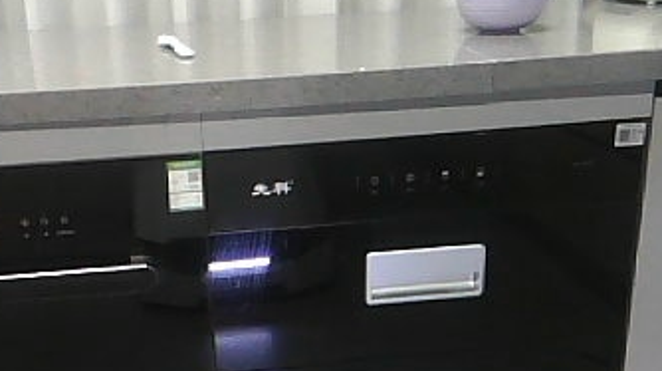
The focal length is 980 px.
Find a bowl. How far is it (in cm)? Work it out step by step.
Location: (496, 8)
Opposite edges: (460, 9), (542, 9)
Size in pixels = 542 - 460 = 82 px
Actual size: about 11.1 cm
Distance = focal length * actual size / size in pixels = 980 * 11.1 / 82 = 132.7 cm
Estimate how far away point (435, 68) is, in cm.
120.6
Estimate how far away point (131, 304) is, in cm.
128.2
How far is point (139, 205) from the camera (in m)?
1.24
